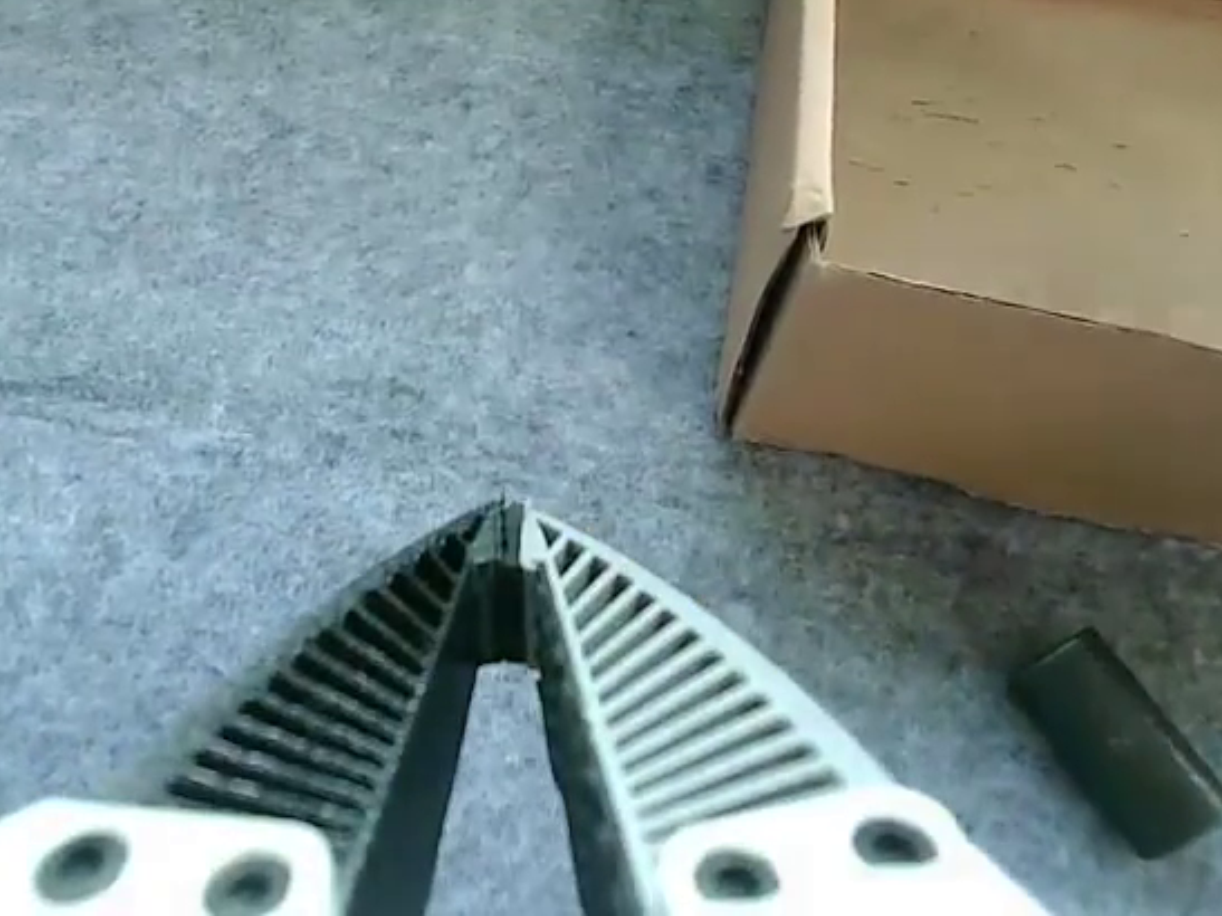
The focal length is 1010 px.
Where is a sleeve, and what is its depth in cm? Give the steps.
Position in the image: (1122, 745)
Edge pixels: (1074, 780), (1161, 710)
Apparent size = sqrt((1161 - 1074)^2 + (780 - 710)^2) = 112 px
Physical size ≈ 1.8 cm
Distance = focal length * physical size / apparent size = 1010 * 1.8 / 112 = 16.2 cm
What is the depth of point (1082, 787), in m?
0.167
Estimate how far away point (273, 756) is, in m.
0.085
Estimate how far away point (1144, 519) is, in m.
0.187
